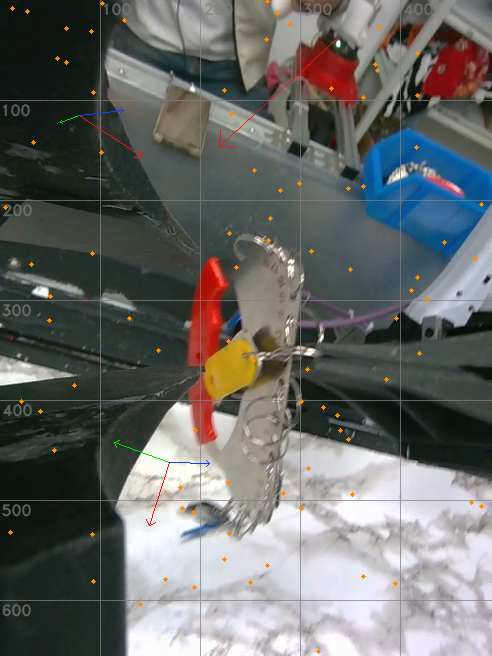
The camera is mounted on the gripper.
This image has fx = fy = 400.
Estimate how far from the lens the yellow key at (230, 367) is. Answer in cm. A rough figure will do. 19 centimeters.
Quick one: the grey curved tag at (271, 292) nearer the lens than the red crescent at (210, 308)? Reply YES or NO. YES.
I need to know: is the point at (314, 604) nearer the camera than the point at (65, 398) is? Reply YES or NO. NO.
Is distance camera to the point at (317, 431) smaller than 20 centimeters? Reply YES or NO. NO.
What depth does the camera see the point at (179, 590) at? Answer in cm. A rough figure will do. 33 centimeters.
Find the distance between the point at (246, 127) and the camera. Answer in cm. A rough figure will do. 74 centimeters.
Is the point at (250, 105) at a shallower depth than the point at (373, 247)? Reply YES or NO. NO.
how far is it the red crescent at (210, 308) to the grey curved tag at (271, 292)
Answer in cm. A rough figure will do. 6 centimeters.
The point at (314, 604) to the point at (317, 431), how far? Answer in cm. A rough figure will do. 17 centimeters.
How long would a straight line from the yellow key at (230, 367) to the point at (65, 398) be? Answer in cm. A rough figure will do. 11 centimeters.
